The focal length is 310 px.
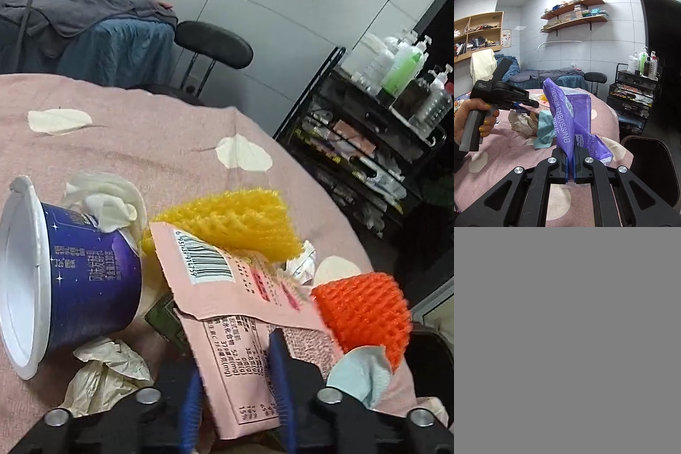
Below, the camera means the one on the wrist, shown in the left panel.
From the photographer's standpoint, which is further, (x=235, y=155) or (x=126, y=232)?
(x=235, y=155)

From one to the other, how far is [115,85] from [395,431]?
990 millimetres

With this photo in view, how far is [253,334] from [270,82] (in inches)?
47.84

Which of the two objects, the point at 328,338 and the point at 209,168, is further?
the point at 209,168

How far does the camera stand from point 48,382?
12.8 cm

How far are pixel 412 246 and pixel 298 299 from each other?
2.22 m

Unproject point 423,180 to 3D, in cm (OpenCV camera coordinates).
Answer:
(135.2, -36.0, 180.9)

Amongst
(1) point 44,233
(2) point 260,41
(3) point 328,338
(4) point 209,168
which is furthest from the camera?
(2) point 260,41

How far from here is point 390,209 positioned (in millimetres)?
656

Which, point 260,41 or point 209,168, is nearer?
point 209,168

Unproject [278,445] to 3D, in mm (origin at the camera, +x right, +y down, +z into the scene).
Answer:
(31, 134, 154)

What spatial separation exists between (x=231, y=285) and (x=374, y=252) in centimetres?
209.5

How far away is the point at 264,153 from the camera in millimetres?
340

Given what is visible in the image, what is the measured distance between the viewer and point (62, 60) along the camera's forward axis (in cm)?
61.2

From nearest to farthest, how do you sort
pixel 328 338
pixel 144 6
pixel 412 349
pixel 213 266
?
pixel 213 266 → pixel 328 338 → pixel 412 349 → pixel 144 6

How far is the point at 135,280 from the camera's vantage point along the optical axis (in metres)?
0.14

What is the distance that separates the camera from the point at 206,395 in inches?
3.65

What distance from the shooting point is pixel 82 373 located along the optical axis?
123 millimetres

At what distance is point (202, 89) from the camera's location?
4.035 ft

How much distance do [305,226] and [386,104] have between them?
593 mm

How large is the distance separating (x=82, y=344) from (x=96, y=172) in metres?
0.15

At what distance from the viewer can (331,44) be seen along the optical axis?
0.98m

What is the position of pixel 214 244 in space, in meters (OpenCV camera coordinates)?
(-0.006, 0.009, 0.150)
